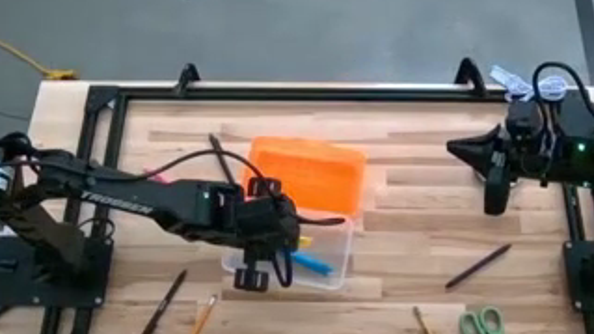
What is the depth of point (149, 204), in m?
0.742
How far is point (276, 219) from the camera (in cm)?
80.4
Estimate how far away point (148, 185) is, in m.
0.750
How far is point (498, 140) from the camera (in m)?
0.841
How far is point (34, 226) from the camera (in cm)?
79.1
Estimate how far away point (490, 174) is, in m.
0.768
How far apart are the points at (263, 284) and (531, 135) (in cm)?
45.4
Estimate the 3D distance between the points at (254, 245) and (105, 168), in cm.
26.0
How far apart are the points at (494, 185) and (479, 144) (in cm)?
10.7
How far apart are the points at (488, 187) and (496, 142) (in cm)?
10.5
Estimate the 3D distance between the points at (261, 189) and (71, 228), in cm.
29.6
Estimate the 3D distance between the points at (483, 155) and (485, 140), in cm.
2.2
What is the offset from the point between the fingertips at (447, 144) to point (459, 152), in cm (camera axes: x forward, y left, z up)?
-1.2, -1.4, -1.2
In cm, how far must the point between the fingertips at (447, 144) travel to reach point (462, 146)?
2.8
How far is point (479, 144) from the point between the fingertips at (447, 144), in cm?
4.5
